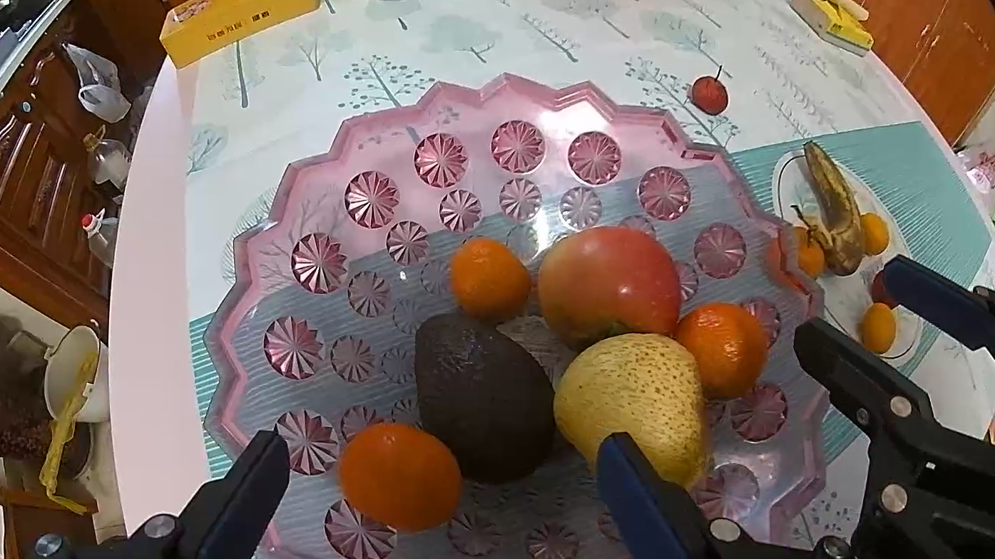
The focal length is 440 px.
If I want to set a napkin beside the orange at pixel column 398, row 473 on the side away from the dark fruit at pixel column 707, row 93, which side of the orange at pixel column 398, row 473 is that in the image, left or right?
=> Left
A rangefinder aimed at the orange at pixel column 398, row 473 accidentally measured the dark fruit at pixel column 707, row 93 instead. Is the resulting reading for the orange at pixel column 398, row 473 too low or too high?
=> Too high
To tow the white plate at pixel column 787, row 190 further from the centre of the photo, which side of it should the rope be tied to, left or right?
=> Right
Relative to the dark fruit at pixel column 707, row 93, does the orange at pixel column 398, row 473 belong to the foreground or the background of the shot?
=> The foreground
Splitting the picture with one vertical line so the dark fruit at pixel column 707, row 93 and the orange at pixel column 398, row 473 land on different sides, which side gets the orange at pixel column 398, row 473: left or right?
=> Left
